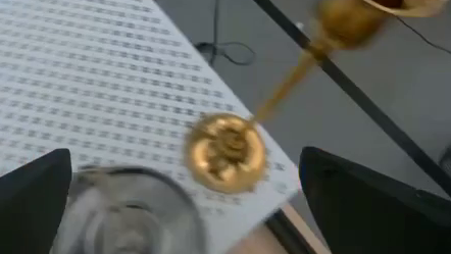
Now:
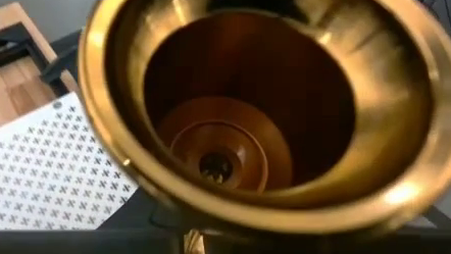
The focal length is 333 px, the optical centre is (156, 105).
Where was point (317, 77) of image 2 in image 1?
out of view
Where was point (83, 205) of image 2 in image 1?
[124, 45]
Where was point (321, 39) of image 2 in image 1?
out of view
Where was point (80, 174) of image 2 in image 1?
[118, 19]
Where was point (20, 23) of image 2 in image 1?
out of view
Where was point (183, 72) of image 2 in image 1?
out of view
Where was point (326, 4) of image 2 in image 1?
out of view
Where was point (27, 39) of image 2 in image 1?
out of view
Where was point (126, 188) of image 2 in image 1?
[162, 32]
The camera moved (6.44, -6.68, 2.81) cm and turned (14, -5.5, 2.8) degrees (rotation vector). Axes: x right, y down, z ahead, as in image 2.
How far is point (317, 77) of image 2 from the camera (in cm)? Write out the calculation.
Same point in image 1: out of view, so can't triangulate
Depth by eye ~ 9.0 cm
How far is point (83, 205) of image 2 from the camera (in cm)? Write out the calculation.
Same point in image 1: (124, 45)
Lens distortion: small
Without the rotation = (124, 45) rotated by (-14, 5.5, -2.8) degrees = (156, 128)
Shift in y = 128 - 205 = -77 px
Pixels from centre = 128 - 105 = 23 px
Depth = (focal length * move down - pixels from centre * move ahead) / shift = (333 * (-6.68) - 23 * 2.81) / (-77) = (-2224.44 - 64.63) / (-77) = -2289.07 / (-77) = 29.7 cm
